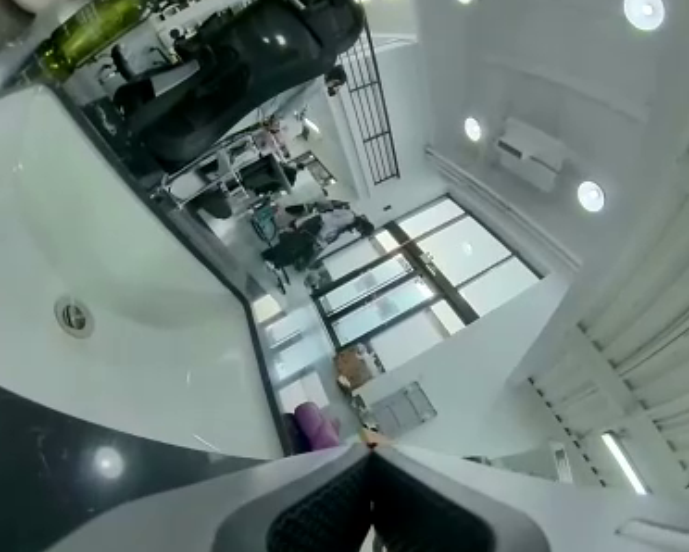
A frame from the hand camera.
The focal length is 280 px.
Give me the depth of point 412,258. Use feet. Reply in plain English.
I'd say 18.8 ft.
Give me the depth of point 539,139. Use feet. Reply in plain English.
I'd say 13.3 ft.
Give me the depth of point 489,288. Use feet. Reply in plain English.
I'd say 16.0 ft.
Give me the depth of point 173,195. Use feet. Reply in plain English.
I'd say 1.3 ft.
Give me the depth of point 599,249. Use feet. Reply in plain English.
I'd say 5.1 ft.
